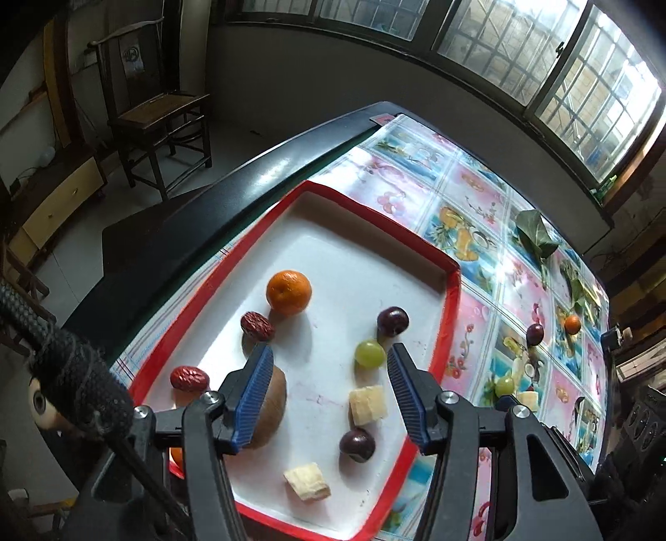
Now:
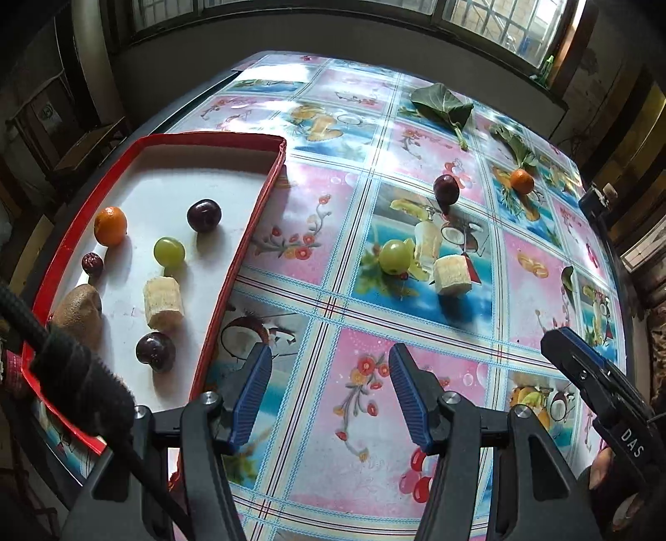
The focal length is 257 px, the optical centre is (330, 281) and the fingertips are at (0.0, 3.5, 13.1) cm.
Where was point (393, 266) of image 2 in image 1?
[504, 394]
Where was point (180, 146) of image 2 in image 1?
[354, 216]
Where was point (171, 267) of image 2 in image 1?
[368, 368]
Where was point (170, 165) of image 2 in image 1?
[333, 228]
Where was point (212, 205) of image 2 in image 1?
[404, 317]
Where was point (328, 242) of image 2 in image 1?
[470, 367]
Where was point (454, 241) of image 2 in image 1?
[529, 374]
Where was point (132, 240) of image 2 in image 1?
[308, 315]
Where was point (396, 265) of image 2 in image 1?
[506, 394]
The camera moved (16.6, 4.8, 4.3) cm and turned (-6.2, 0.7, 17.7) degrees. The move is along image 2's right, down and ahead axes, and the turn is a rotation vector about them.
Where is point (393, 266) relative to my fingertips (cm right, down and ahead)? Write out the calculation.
In image 1: (504, 394)
Lens distortion: too large to triangulate
Depth ≈ 18.0 cm
Right of the camera = (x − centre x) × depth / focal length = (393 − 330) × 18.0 / 257 = 4.4 cm
Down from the camera = (y − centre y) × depth / focal length = (266 − 281) × 18.0 / 257 = -1.1 cm
From the fingertips = (right, down, depth) − fingertips = (4.4, -1.1, 18.0) − (0.0, 3.5, 13.1) = (4.4, -4.6, 4.9) cm
Between the fingers? no
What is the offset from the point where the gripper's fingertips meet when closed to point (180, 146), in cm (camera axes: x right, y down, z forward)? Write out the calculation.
In image 1: (354, 216)
Lens distortion: too large to triangulate
Depth ≈ 22.4 cm
Right of the camera ≈ -16.9 cm
Down from the camera ≈ -15.2 cm
From the fingertips = (right, down, depth) − fingertips = (-16.9, -15.2, 22.4) − (0.0, 3.5, 13.1) = (-16.9, -18.7, 9.3) cm
Between the fingers? no
